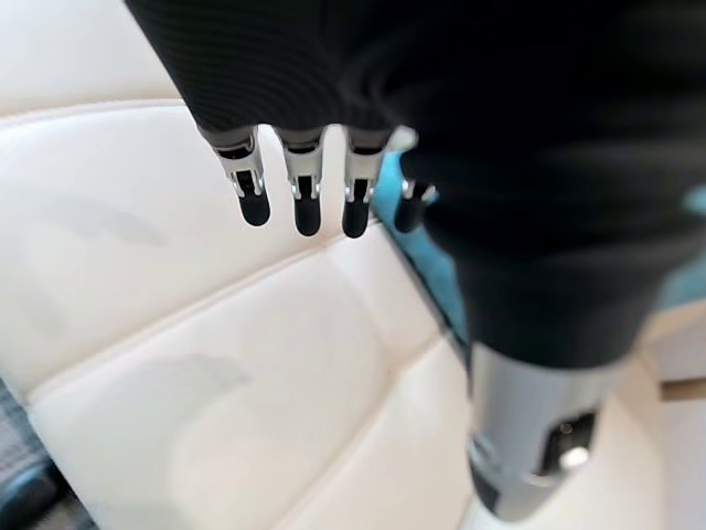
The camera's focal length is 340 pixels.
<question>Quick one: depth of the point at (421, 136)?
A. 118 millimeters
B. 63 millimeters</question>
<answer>B. 63 millimeters</answer>
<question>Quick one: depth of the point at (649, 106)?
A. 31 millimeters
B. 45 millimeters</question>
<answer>B. 45 millimeters</answer>
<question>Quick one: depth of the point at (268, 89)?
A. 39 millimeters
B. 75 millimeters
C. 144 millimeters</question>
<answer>B. 75 millimeters</answer>
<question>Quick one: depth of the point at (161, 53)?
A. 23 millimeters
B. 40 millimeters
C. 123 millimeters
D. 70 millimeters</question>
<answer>D. 70 millimeters</answer>
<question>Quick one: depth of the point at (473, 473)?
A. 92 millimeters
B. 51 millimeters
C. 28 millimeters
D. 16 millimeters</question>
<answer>A. 92 millimeters</answer>
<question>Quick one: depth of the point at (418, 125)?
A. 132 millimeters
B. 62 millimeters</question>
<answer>B. 62 millimeters</answer>
